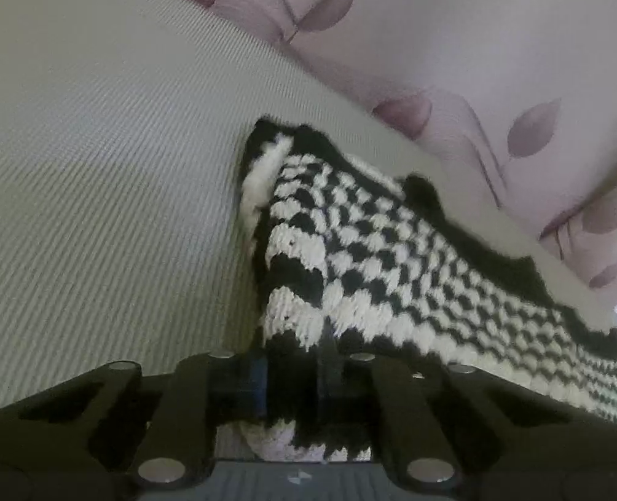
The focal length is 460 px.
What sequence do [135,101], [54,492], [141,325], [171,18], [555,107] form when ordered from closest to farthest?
[54,492]
[141,325]
[135,101]
[171,18]
[555,107]

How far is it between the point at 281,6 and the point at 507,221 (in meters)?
0.355

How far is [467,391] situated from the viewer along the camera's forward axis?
0.085 meters

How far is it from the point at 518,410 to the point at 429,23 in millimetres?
390

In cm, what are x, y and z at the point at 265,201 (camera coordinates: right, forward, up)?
(-2.2, 22.7, 2.5)

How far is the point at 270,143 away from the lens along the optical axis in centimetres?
25.8

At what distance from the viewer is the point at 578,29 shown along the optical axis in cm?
37.3

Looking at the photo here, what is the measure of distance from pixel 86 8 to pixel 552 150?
50.4cm

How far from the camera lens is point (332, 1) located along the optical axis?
37.2 cm

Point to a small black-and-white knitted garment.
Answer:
[402, 261]

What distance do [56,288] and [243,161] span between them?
0.135 m

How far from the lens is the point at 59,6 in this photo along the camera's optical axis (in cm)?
25.7

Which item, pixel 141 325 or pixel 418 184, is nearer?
pixel 141 325

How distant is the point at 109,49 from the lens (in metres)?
0.261

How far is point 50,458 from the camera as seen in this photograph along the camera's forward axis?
56mm

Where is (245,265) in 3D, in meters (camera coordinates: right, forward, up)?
(-0.030, 0.218, -0.007)

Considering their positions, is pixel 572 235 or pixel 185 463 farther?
pixel 572 235

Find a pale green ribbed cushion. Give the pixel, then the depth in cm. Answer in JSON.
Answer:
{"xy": [27, 187], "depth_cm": 16.6}

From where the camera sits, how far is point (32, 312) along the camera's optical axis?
0.139m
